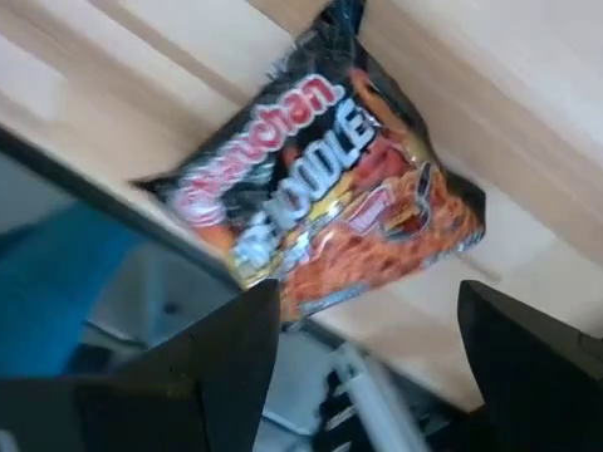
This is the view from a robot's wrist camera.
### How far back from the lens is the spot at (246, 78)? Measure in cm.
20.2

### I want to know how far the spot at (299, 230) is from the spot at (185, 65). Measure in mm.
100

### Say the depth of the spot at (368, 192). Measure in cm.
17.4

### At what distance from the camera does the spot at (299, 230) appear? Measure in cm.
19.2

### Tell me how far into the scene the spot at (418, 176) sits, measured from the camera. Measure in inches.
6.7

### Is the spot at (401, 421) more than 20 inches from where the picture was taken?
No.

